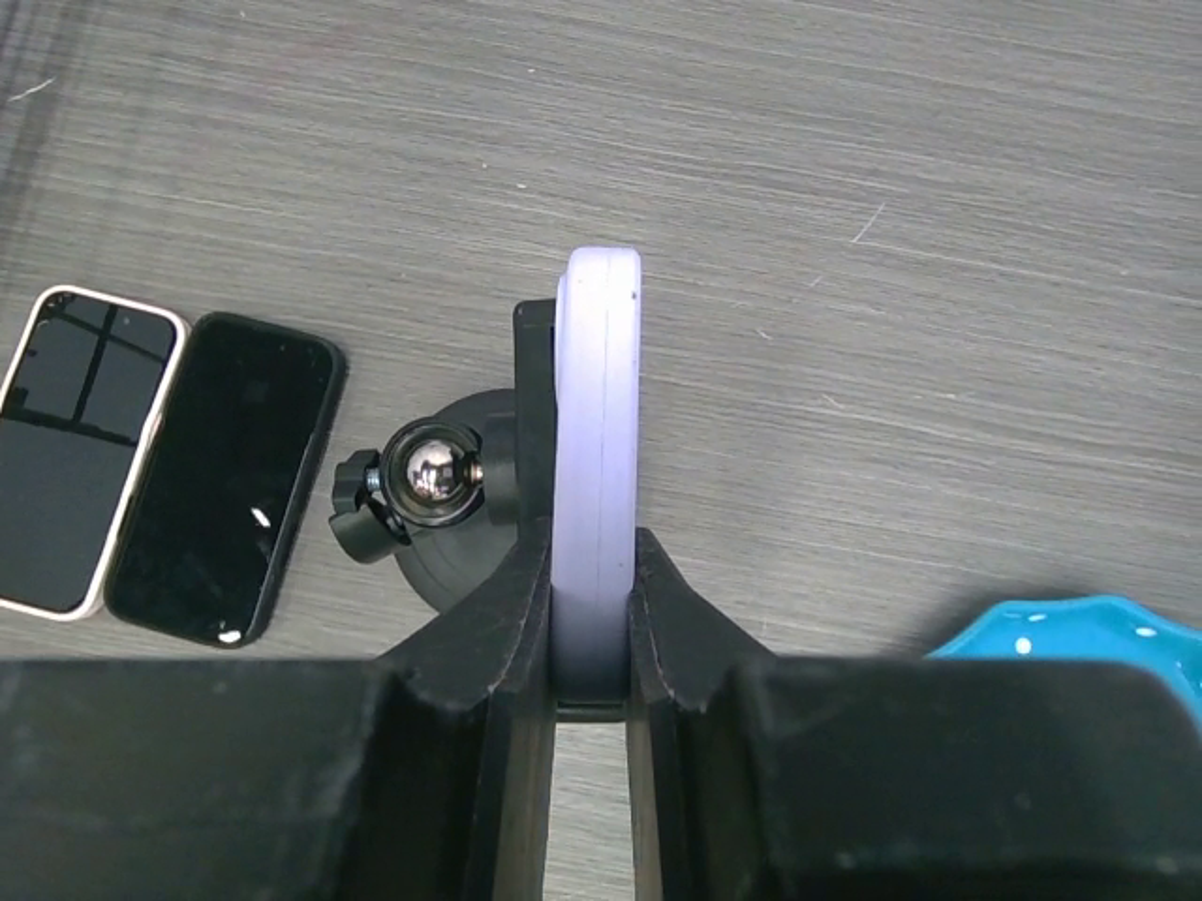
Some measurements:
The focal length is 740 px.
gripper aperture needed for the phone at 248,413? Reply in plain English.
From the image, the width of the phone at 248,413 is estimated at 0.075 m.

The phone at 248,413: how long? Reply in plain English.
The overall length of the phone at 248,413 works out to 0.149 m.

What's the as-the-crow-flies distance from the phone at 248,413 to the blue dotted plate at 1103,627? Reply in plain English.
The actual distance between the phone at 248,413 and the blue dotted plate at 1103,627 is close to 0.409 m.

